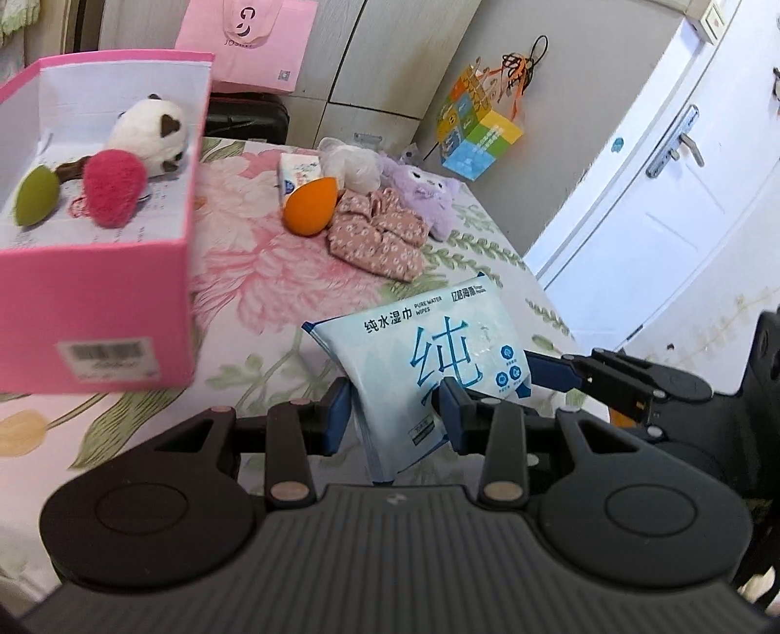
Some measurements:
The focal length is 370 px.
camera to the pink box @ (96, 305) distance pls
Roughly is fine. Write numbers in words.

Ten centimetres

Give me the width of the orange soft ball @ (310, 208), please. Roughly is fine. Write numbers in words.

Four centimetres

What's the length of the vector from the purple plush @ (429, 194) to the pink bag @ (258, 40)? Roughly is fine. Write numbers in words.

Sixty-five centimetres

